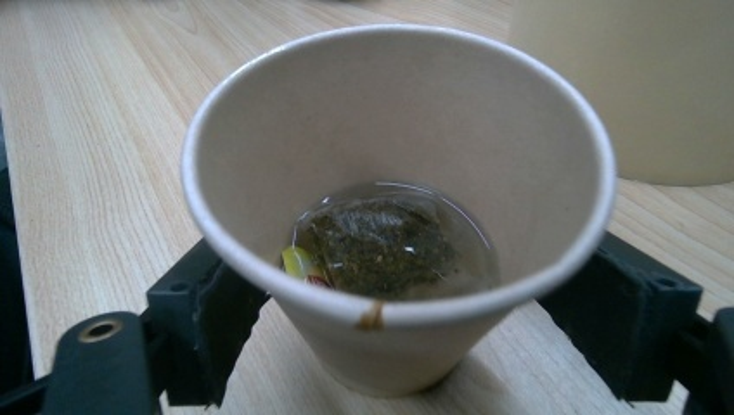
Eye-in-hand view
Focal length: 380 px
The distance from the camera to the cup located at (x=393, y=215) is 3.8 in.
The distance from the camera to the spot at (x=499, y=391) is 4.4 in.
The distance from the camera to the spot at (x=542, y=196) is 2.9 in.
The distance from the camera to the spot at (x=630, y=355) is 2.5 in.
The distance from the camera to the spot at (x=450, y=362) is 3.1 in.
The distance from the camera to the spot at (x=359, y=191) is 4.0 in.
